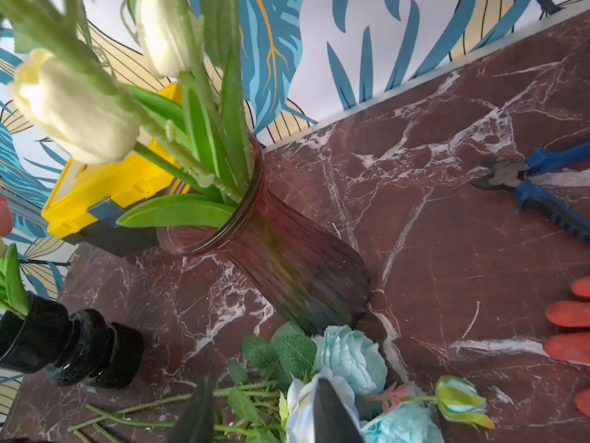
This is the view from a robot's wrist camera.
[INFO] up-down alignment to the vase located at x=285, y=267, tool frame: 6.5 centimeters down
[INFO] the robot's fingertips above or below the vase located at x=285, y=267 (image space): below
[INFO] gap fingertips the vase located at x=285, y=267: 16.5 centimeters
